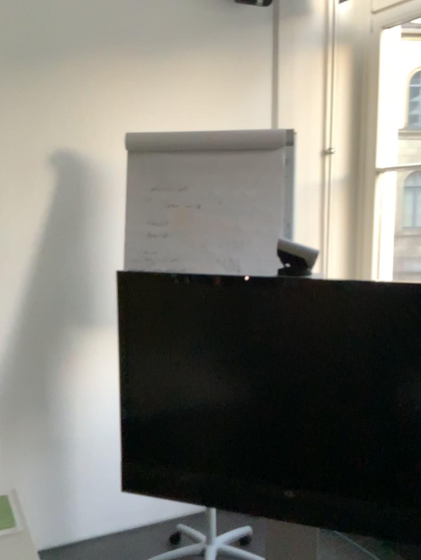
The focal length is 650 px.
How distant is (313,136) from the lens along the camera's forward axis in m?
3.51

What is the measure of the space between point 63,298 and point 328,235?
1524mm

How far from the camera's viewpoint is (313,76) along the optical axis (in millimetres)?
3465

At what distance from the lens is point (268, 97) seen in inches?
132

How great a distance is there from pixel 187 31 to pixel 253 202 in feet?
3.29

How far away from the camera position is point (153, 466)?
2.34m

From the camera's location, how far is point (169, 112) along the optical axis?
3120 mm

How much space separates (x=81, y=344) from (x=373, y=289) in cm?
154

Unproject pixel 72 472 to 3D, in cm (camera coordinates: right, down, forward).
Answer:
(-67, 93, 309)

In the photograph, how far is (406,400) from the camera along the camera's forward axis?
6.57 ft

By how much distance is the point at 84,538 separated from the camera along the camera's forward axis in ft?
10.3

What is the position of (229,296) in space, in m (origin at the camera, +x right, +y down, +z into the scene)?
(0.06, 0.05, 2.18)

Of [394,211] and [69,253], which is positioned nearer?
[69,253]

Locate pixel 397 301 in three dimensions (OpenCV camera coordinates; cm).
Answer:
(57, 7, 198)

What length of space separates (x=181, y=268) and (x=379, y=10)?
1800 mm

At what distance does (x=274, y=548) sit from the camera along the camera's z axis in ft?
7.39

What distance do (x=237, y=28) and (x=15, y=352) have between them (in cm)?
192

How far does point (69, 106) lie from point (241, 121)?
88 cm

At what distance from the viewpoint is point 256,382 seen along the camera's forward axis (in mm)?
2178
